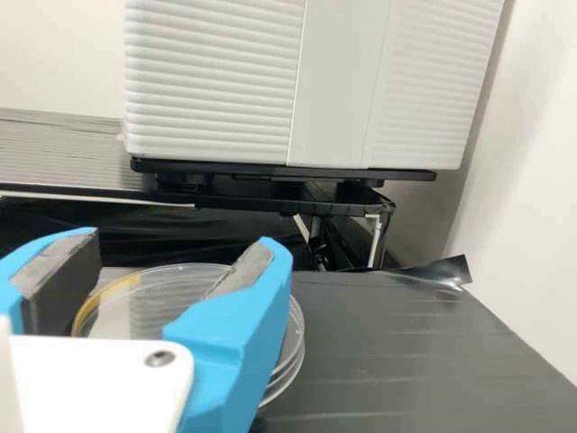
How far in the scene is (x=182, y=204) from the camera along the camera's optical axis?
393mm

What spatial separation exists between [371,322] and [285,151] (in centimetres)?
19.2

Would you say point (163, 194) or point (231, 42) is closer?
point (231, 42)

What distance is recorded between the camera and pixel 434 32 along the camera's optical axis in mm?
351

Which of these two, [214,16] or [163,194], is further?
[163,194]

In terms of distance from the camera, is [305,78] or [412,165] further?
[412,165]

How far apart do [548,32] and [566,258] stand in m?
0.19

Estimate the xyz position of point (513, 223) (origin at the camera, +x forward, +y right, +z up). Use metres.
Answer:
(0.374, 0.207, -0.007)

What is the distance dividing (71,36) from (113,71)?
107mm

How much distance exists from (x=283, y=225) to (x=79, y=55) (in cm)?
59.9

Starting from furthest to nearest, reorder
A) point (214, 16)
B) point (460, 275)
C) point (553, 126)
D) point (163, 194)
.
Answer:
point (163, 194)
point (553, 126)
point (214, 16)
point (460, 275)

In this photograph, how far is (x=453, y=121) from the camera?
39.9 cm

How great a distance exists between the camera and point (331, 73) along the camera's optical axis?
0.33m

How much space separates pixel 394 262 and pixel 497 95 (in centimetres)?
25.5

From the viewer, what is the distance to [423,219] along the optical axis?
1.687 ft

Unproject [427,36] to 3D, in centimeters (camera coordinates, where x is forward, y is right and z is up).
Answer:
(35.0, 12.0, 15.4)

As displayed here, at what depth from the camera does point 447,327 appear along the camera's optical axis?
195 millimetres

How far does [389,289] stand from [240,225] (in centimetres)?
62.7

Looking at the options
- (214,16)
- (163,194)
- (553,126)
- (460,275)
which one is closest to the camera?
(460,275)

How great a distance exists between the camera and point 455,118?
39.9 centimetres

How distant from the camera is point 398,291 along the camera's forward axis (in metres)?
0.22

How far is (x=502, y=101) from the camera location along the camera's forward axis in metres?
0.39

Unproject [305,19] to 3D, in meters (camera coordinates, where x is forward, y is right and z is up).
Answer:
(0.312, 0.013, 0.150)
